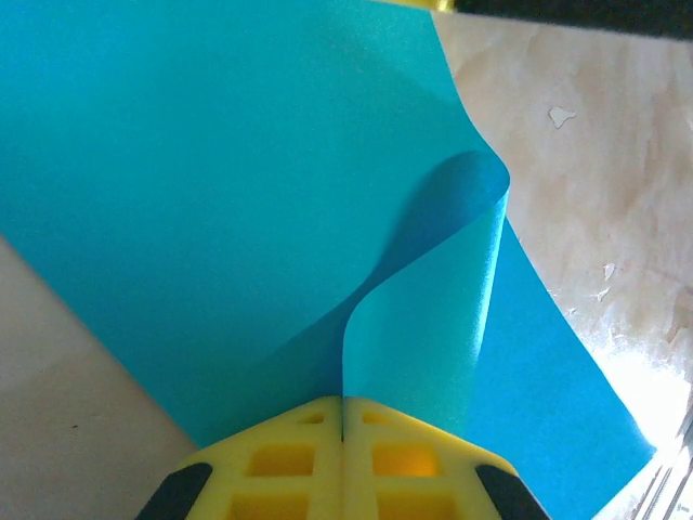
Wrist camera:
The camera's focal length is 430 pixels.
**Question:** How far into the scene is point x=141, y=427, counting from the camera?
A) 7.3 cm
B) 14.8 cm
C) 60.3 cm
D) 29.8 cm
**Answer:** A)

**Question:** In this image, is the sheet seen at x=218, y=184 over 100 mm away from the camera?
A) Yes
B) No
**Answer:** B)

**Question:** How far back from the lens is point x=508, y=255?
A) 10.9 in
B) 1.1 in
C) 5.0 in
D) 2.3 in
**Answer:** C)

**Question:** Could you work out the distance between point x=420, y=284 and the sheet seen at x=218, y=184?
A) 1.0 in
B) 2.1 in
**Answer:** B)

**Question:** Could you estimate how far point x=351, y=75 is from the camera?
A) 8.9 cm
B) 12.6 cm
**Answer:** A)

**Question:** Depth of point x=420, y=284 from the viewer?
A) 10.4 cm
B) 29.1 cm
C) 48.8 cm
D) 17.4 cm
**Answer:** A)

